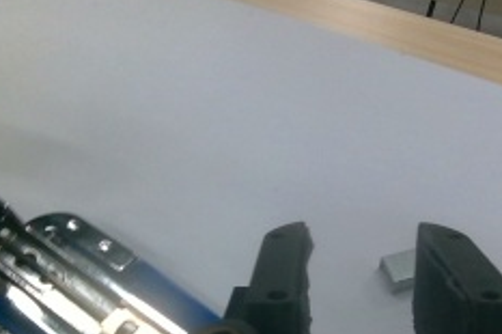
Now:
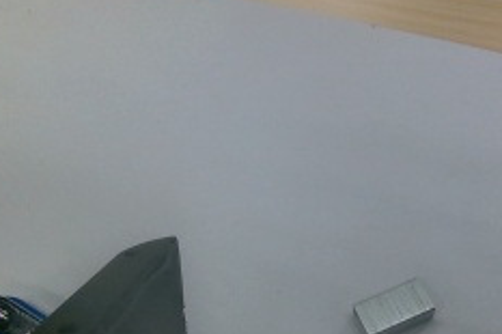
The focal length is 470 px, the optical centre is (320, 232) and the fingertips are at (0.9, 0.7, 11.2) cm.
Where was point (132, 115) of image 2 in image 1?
[187, 95]
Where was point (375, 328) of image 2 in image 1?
[400, 277]
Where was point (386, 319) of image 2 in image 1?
[407, 272]
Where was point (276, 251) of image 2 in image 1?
[316, 212]
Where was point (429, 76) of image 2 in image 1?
[448, 98]
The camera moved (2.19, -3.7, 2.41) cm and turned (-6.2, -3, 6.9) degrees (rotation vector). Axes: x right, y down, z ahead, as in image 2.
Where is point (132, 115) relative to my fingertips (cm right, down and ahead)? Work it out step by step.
Same point in image 1: (187, 95)
Lens distortion: small
Corrected for the turn = (187, 95) rotated by (6.2, 3, -6.9) degrees = (190, 57)
Shift in x = 190 - 132 = 58 px
Pixels from centre = 190 - 320 = -130 px
Depth = (focal length * move right - pixels from centre * move ahead) / shift = (470 * 2.19 - (-130) * 2.41) / 58 = (1029.3 - (-313.3)) / 58 = 1342.6 / 58 = 23.1 cm
Right of the camera = (x - centre x) * depth / focal length = (132 - 320) * 23.1 / 470 = -9.2 cm
Down from the camera = (y - centre y) * depth / focal length = (115 - 232) * 23.1 / 470 = -5.8 cm
From the fingertips = (right, down, depth) - fingertips = (-9.2, -5.8, 23.1) - (0.9, 0.7, 11.2) = (-10.1, -6.5, 11.9) cm
Is that point where the fingertips would close? no
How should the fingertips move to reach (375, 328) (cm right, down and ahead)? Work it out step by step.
Same point in image 1: (400, 277)
Lens distortion: small
Corrected for the turn = (400, 277) rotated by (6.2, 3, -6.9) degrees = (427, 215)
Shift in y = 215 - 328 = -113 px
Pixels from centre = 215 - 232 = -17 px
Depth = (focal length * move down - pixels from centre * move ahead) / shift = (470 * (-3.7) - (-17) * 2.41) / (-113) = (-1739 - (-40.97)) / (-113) = -1698.03 / (-113) = 15.0 cm
Right of the camera = (x - centre x) * depth / focal length = (375 - 320) * 15.0 / 470 = 1.8 cm
Down from the camera = (y - centre y) * depth / focal length = (328 - 232) * 15.0 / 470 = 3.1 cm
From the fingertips = (right, down, depth) - fingertips = (1.8, 3.1, 15.0) - (0.9, 0.7, 11.2) = (0.9, 2.4, 3.8) cm
Is that point where the fingertips would close? no
